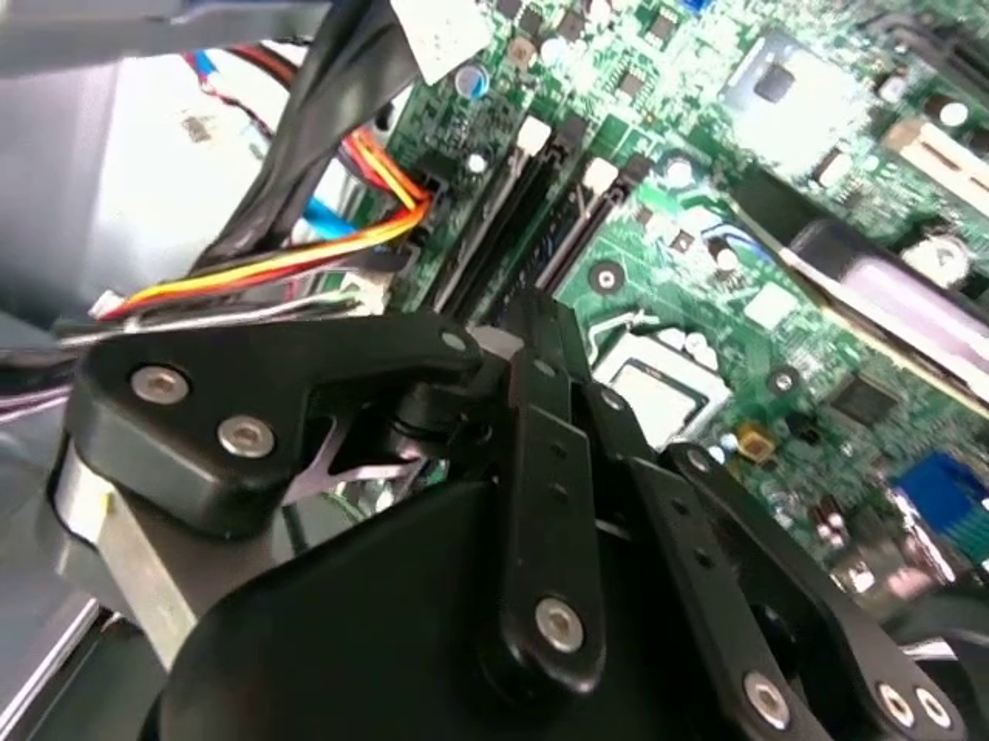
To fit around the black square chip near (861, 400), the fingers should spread 0.014 meters.
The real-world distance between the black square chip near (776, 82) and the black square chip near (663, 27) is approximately 0.035 meters.
